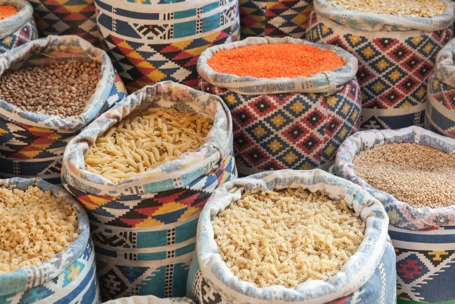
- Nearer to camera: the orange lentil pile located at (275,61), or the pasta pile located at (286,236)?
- Out of the orange lentil pile located at (275,61) and the pasta pile located at (286,236), closest to the camera is the pasta pile.
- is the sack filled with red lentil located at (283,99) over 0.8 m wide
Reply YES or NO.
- NO
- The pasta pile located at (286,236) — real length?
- At its longest, the pasta pile located at (286,236) measures roughly 0.27 m.
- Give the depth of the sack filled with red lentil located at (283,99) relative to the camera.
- The sack filled with red lentil located at (283,99) sits 1.75 m from the camera.
